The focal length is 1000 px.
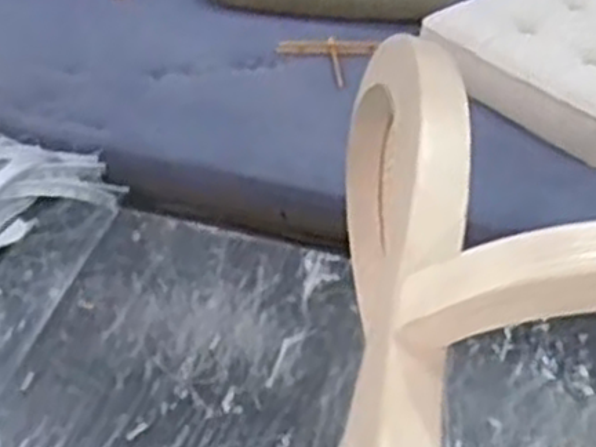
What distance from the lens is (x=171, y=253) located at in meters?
1.244

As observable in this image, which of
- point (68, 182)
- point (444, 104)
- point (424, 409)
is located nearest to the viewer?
point (424, 409)

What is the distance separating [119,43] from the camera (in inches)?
67.47

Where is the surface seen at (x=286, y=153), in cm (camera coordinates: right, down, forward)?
(-1.7, -10.2, 144.6)

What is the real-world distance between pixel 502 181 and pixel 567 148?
0.124 m

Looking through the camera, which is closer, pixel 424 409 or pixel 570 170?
pixel 424 409

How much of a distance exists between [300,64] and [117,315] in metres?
0.665

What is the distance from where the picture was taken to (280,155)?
4.752 feet

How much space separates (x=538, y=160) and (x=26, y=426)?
84.7 cm

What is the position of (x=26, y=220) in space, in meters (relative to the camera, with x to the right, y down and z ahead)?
(-0.342, -0.005, 1.266)

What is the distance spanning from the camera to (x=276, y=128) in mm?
1502

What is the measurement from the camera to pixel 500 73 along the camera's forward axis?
60.65 inches

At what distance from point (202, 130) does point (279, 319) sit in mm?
437

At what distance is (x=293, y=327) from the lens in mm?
1160

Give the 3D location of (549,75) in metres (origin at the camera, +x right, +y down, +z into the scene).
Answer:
(0.389, -0.229, 1.521)

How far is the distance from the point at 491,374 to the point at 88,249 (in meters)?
0.510

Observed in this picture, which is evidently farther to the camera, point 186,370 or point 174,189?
point 174,189

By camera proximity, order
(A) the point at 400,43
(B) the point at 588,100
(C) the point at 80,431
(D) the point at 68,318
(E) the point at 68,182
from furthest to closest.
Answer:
(B) the point at 588,100
(E) the point at 68,182
(D) the point at 68,318
(C) the point at 80,431
(A) the point at 400,43

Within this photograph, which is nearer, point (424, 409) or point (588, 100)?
point (424, 409)

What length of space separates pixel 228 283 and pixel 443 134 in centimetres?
68.3

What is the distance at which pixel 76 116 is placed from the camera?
4.887 ft

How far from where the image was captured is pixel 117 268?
1.221 meters

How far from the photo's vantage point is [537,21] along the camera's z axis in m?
1.679
